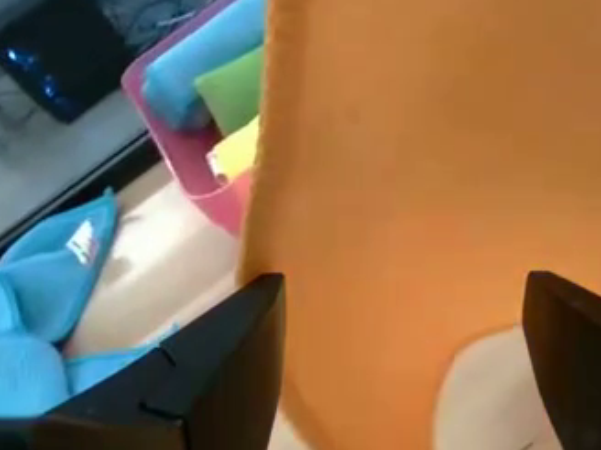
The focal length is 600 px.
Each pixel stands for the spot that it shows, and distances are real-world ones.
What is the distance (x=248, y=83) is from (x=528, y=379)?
8.79 inches

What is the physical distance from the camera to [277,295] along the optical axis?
0.10 metres

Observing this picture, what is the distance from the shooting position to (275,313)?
0.322 ft

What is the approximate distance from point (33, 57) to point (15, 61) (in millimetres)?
76

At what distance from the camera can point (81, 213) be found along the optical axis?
16.17 inches

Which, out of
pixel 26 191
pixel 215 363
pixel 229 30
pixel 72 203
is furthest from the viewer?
pixel 26 191

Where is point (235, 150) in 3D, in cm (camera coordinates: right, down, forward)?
(-3.4, -3.9, 31.6)

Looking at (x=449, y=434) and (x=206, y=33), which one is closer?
(x=449, y=434)

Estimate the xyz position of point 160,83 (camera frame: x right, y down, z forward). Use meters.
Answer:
(-0.084, -0.086, 0.362)

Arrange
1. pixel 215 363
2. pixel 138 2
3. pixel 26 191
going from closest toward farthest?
1. pixel 215 363
2. pixel 26 191
3. pixel 138 2

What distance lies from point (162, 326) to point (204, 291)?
2.8cm

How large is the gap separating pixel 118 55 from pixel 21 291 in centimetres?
265.9

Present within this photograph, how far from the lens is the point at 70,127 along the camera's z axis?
2.79m

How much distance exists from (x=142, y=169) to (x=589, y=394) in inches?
15.29

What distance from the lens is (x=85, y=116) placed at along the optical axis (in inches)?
110.21

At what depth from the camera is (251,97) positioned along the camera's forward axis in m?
0.34

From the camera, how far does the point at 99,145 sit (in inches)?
100.37

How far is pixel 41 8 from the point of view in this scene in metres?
2.58

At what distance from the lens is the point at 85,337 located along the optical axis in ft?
1.14

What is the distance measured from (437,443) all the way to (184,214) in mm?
222

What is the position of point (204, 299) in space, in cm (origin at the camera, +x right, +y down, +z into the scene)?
(-5.1, 3.9, 32.2)

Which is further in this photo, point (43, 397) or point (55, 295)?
point (55, 295)

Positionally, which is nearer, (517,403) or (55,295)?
(517,403)
